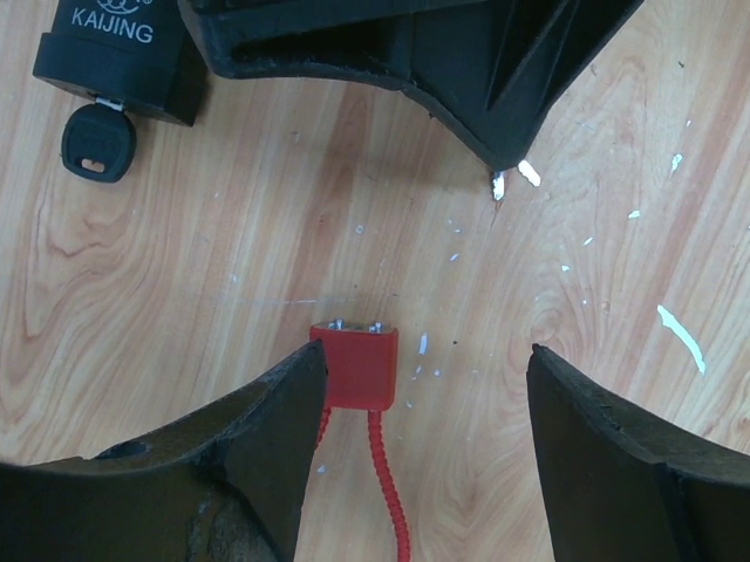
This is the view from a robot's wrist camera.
If you stood in front of the camera, facing it, which way, left or right, would you turn your head to look straight at the black padlock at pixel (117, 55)? Return JSON.
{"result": "right"}

Would someone who claims the black padlock lies right of the image centre be mistaken? Return JSON.
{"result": "yes"}

